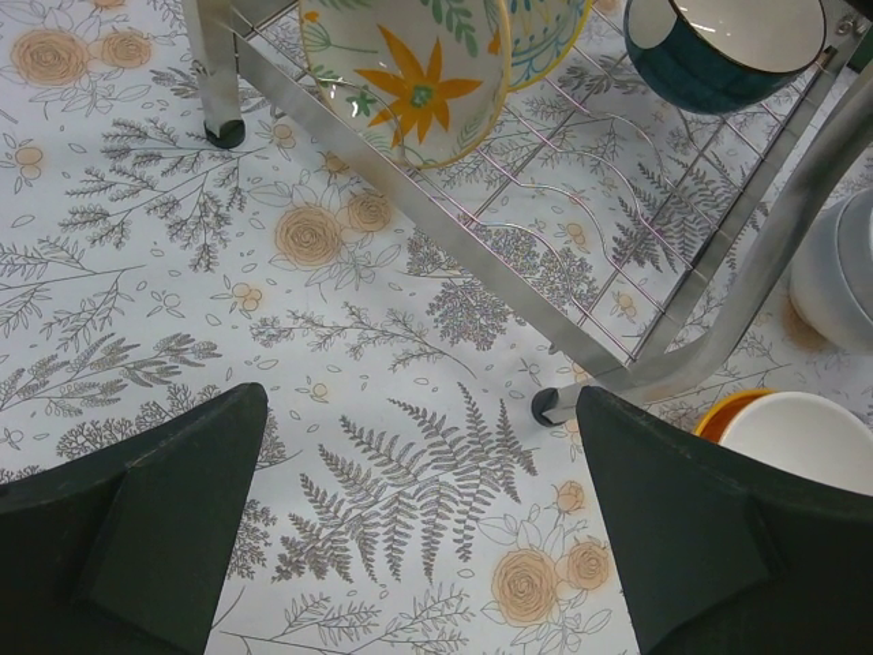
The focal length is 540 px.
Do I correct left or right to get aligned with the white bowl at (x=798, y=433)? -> Right.
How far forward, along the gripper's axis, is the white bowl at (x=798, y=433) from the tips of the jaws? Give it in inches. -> 3 inches from the fingertips.
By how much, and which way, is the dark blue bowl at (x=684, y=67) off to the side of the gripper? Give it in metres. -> Roughly 0.15 metres right.
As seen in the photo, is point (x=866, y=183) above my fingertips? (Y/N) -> Y.
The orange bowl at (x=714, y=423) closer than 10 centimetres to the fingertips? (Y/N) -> N.
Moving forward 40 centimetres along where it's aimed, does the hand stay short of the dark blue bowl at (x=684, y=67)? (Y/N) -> N.
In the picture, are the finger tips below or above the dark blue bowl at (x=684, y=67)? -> In the picture, the finger tips are below the dark blue bowl at (x=684, y=67).
